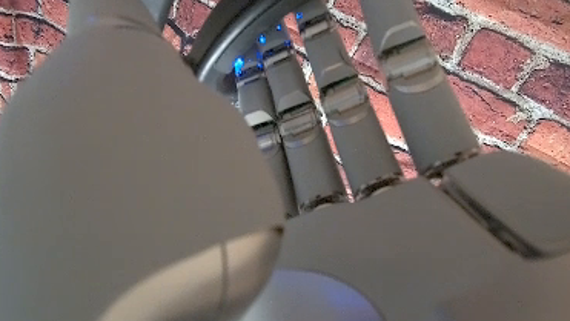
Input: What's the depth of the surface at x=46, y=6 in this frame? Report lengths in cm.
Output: 74.6
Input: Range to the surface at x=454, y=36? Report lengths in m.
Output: 0.501
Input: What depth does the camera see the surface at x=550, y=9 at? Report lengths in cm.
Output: 46.3
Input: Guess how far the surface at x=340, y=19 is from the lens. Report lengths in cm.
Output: 52.6
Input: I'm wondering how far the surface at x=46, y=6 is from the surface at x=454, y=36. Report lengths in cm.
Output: 85.1
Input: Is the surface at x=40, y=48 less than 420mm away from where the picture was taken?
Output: no
